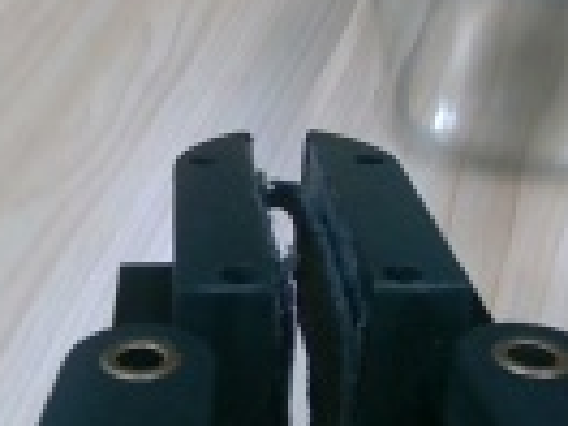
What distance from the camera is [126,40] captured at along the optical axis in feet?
0.991

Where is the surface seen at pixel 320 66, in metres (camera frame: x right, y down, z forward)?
(0.010, -0.044, 0.282)

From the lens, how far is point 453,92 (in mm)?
268

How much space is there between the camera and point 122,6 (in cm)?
31.1

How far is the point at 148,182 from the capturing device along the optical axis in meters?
0.269

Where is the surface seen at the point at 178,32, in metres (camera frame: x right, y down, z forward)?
(-0.035, -0.058, 0.301)

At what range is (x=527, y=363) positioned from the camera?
0.252 ft

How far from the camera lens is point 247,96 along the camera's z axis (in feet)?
0.921

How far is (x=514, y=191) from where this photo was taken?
0.248 metres

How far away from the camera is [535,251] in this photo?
23.7 cm

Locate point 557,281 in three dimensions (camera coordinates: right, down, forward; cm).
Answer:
(6.5, 1.7, 23.1)

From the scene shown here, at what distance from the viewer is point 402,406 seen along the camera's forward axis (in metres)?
0.082

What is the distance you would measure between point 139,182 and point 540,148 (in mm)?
111
